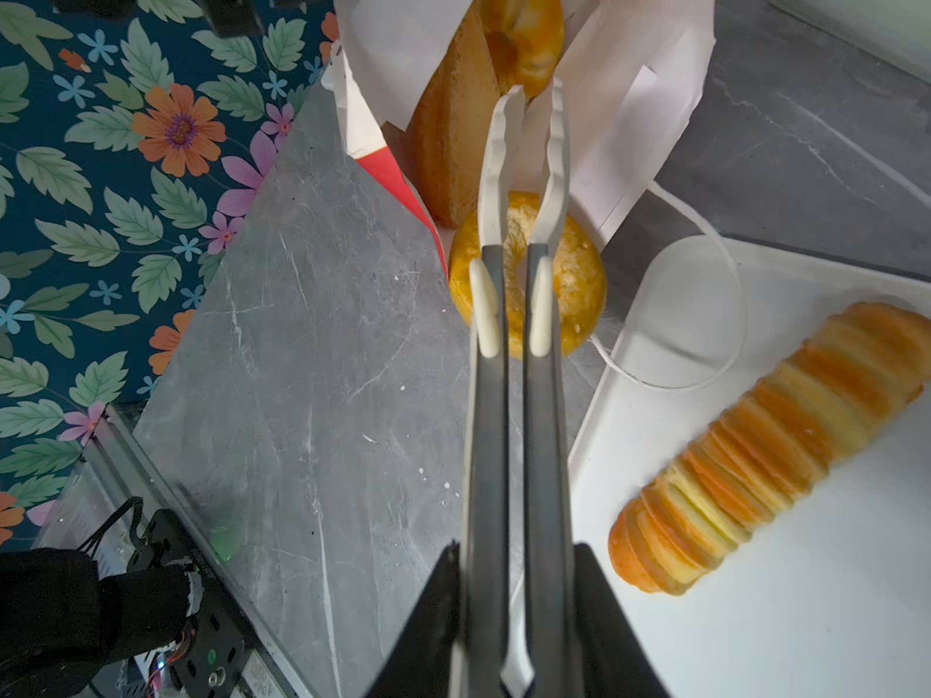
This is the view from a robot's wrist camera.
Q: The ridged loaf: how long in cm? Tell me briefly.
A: The overall length of the ridged loaf works out to 20.1 centimeters.
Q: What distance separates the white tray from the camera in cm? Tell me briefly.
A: The depth of the white tray is 20.0 centimeters.
